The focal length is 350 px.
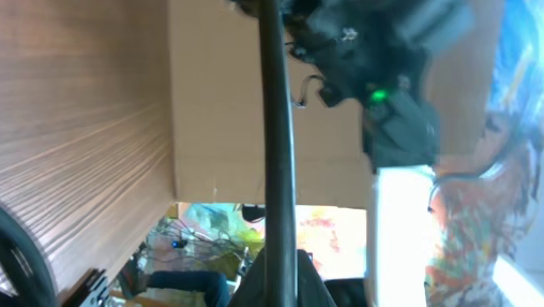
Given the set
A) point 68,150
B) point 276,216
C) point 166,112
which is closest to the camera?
point 276,216

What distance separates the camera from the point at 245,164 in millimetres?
927

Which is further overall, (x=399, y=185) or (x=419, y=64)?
(x=399, y=185)

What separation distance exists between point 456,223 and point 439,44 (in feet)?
9.131

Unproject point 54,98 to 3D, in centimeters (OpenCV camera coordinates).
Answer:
(-28.5, -7.3, 46.2)

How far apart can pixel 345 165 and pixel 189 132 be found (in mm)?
413

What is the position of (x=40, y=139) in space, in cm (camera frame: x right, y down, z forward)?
(-28.9, -1.8, 44.2)

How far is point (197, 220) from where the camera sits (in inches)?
101.30

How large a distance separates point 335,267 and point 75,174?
2281 mm

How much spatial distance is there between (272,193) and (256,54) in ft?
2.643

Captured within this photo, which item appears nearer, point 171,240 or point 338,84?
point 338,84

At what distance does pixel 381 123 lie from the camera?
0.291m

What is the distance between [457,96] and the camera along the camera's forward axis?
807 mm

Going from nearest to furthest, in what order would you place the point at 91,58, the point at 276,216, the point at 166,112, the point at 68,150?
the point at 276,216 → the point at 68,150 → the point at 91,58 → the point at 166,112

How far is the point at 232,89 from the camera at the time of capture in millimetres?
872

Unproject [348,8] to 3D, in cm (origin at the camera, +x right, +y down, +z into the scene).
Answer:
(5.6, -10.7, 24.8)

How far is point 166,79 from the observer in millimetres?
839

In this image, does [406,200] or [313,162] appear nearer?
[406,200]

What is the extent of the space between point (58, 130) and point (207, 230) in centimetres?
218.6

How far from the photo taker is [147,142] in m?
0.761

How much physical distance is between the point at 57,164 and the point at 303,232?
7.061ft

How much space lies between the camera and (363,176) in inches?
34.77

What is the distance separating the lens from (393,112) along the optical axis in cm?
28.3
